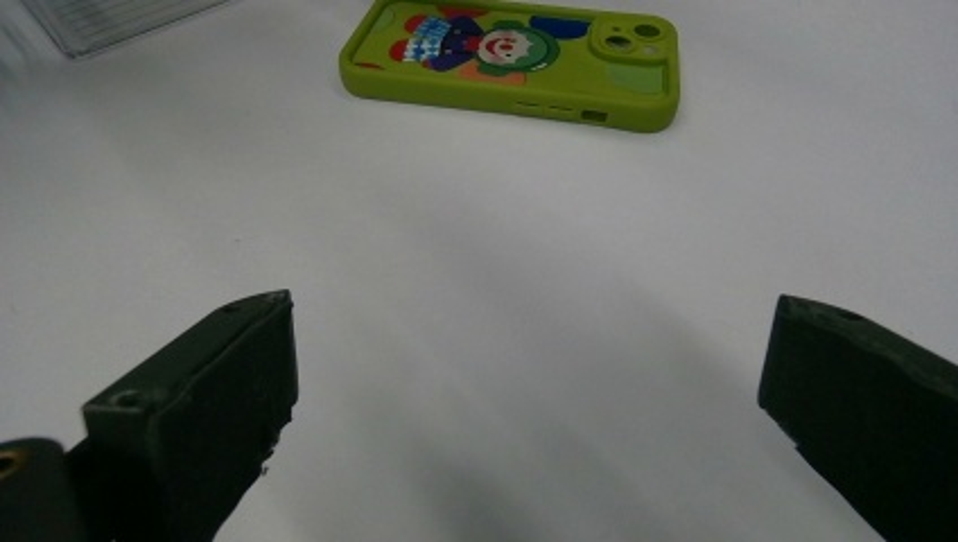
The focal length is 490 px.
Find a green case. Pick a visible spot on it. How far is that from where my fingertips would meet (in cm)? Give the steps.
Where the fingertips would meet: pixel (518, 299), depth ~ 11.2 cm
Green case: pixel (504, 57), depth ~ 22.3 cm
Forward = object depth - fingertip depth = 22.3 - 11.2 = 11.1 cm
Right of the fingertips ~ 0.3 cm
Down from the fingertips ~ -10.4 cm
Straight-line distance = sqrt(forward**2 + right**2 + down**2) = sqrt(11.1**2 + 0.3**2 + (-10.4)**2) = 15.2 cm
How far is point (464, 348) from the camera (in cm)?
15.2
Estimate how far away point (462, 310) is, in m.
0.16
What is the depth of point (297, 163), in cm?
20.1
